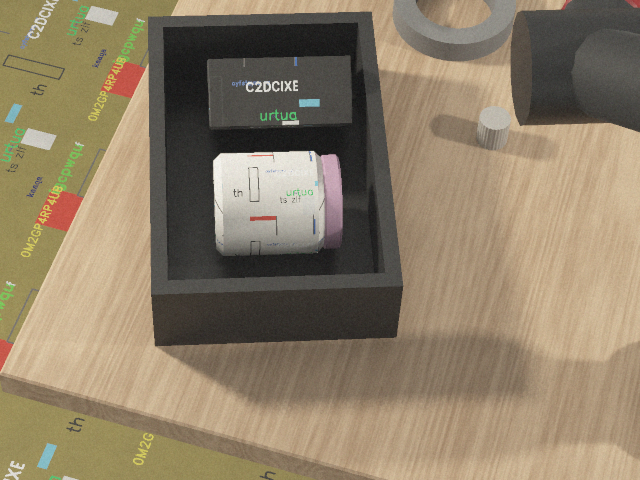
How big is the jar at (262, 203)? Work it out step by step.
Actual size ~ 10.4 cm
Opposite edges: (214, 205), (341, 201)
Size in the image = sqrt((341 - 214)**2 + (205 - 201)**2) = 127 px
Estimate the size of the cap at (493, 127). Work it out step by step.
Actual size ~ 3.9 cm
Opposite edges: (489, 149), (497, 106)
Size in the image = sqrt((497 - 489)**2 + (149 - 106)**2) = 44 px
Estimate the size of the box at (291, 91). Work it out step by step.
Actual size ~ 12.4 cm
Opposite edges: (208, 94), (351, 90)
Size in the image = sqrt((351 - 208)**2 + (94 - 90)**2) = 143 px
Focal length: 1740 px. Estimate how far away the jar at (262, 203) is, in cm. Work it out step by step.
Depth = focal length * actual size / size in the image = 1740 * 10.4 / 127 = 142.5 cm
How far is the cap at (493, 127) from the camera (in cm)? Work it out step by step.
Depth = focal length * actual size / size in the image = 1740 * 3.9 / 44 = 154.2 cm
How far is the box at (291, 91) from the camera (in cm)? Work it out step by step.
Depth = focal length * actual size / size in the image = 1740 * 12.4 / 143 = 150.9 cm
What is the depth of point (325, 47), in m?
1.579
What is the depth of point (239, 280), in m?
1.385
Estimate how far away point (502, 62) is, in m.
1.634
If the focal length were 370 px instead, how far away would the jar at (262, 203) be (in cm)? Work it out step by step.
Depth = focal length * actual size / size in the image = 370 * 10.4 / 127 = 30.3 cm
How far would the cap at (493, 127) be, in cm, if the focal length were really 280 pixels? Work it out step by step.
Depth = focal length * actual size / size in the image = 280 * 3.9 / 44 = 24.8 cm
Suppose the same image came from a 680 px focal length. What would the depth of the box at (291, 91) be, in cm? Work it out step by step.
Depth = focal length * actual size / size in the image = 680 * 12.4 / 143 = 59.0 cm
